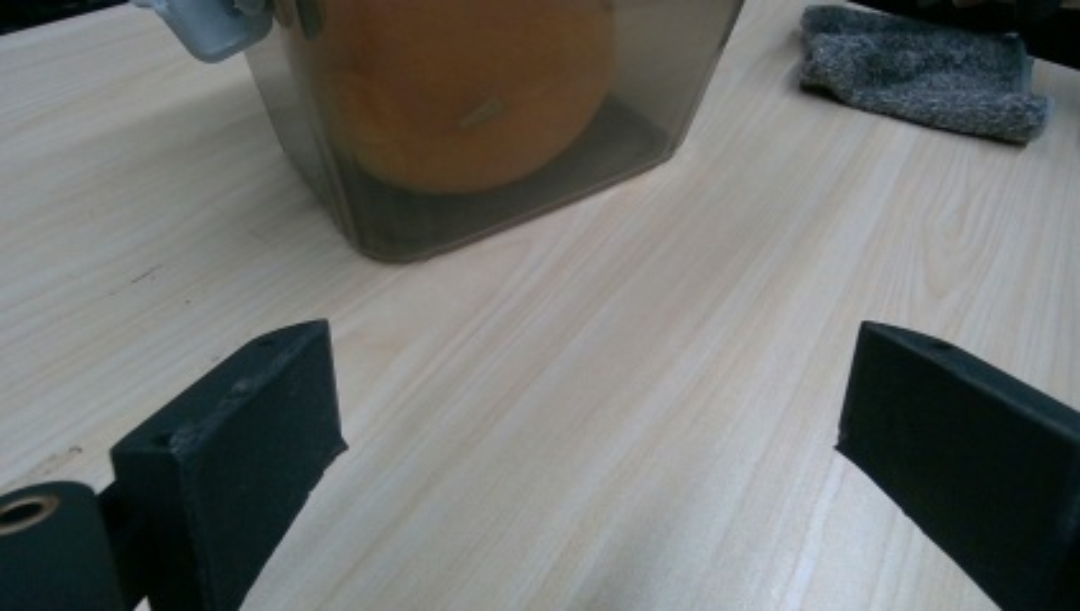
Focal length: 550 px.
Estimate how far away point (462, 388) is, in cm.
20.5
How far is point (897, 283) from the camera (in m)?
0.259
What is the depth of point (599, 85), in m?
0.231
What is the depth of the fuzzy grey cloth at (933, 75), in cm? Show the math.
Physical size ≈ 15.1 cm
Edges: (807, 53), (1030, 92)
Size in pixels = sqrt((1030 - 807)^2 + (92 - 53)^2) = 226 px
Depth = focal length * physical size / size in pixels = 550 * 15.1 / 226 = 36.7 cm
